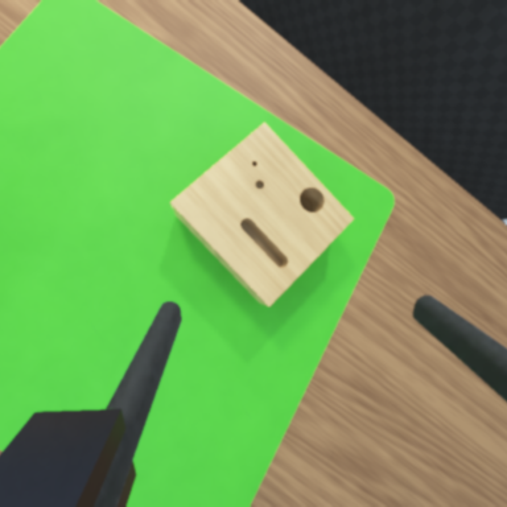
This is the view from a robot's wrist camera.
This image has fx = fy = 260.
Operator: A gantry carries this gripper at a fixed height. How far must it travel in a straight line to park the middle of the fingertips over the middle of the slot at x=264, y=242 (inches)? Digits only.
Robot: 1.8
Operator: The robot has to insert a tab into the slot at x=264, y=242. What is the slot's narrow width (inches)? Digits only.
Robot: 0.5
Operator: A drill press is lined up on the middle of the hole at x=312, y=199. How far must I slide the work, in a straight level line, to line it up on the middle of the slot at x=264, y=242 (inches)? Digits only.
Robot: 2.3
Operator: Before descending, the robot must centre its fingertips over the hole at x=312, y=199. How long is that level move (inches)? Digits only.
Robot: 3.9
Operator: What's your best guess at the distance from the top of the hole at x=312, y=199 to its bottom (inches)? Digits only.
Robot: 1.2
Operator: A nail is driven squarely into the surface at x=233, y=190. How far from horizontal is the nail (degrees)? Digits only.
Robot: 90
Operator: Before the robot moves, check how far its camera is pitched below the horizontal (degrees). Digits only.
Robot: 78
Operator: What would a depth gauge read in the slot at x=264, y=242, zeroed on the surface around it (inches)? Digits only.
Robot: 0.6
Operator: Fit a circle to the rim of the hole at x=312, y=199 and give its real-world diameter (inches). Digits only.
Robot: 0.9
